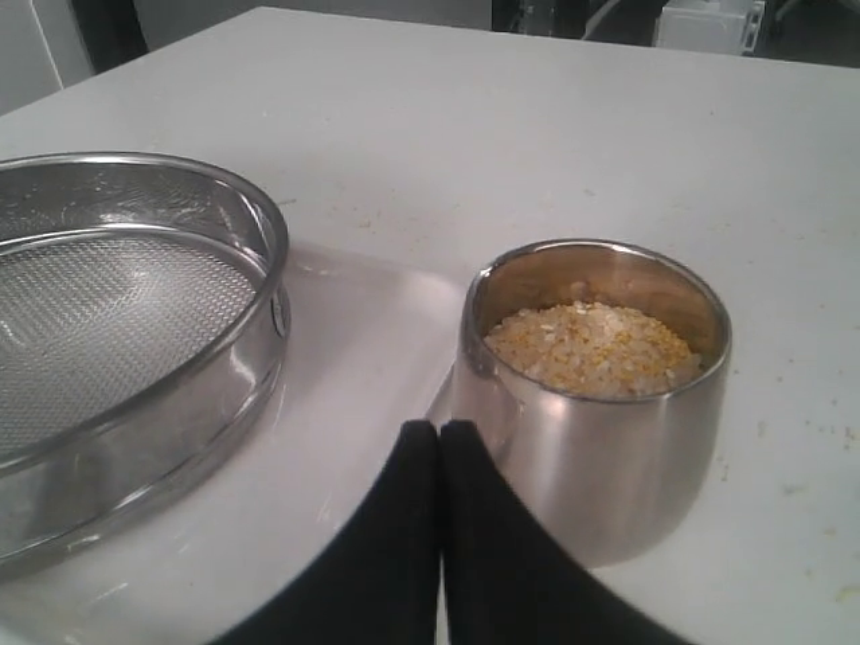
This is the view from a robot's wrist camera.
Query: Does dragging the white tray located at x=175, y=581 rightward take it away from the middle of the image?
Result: No
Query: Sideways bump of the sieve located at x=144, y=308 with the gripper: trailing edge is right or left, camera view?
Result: Right
